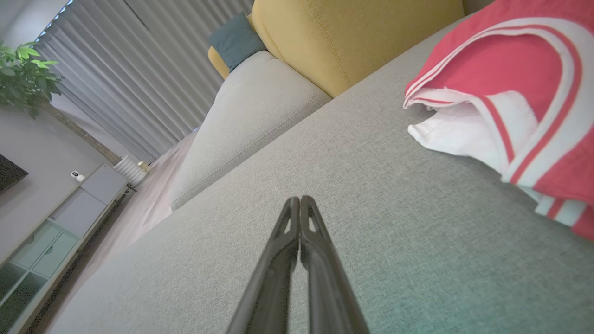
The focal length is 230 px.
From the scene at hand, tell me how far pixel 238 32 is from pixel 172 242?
8.589 ft

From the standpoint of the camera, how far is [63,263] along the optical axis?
1805 mm

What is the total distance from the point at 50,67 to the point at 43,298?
311.7cm

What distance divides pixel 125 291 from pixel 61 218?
8.118ft

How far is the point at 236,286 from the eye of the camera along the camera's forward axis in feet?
0.654

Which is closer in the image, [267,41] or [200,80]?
[267,41]

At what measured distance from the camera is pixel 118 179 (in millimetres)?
2713

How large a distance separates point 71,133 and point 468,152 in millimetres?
4096

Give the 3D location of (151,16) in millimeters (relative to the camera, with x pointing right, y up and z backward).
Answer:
(-1858, 2168, -2827)

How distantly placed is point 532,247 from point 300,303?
0.137 m

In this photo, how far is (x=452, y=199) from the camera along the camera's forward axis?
0.149 meters

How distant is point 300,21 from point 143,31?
11.683 feet

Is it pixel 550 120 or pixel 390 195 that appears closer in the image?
pixel 550 120

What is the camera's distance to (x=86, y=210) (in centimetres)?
220.0

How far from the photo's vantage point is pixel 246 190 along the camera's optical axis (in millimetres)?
307

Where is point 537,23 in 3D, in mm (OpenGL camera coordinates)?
(140, 95, -124)

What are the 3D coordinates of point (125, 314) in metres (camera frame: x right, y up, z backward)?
(-0.211, -0.159, -0.273)

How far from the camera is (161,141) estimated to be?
3.666m

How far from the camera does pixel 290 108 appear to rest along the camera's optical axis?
58.5cm

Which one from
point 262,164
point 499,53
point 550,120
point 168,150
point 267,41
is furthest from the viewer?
point 168,150

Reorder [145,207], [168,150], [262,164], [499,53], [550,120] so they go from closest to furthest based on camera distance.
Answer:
[550,120], [499,53], [262,164], [145,207], [168,150]

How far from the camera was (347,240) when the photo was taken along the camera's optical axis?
0.171m

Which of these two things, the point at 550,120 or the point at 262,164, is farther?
the point at 262,164
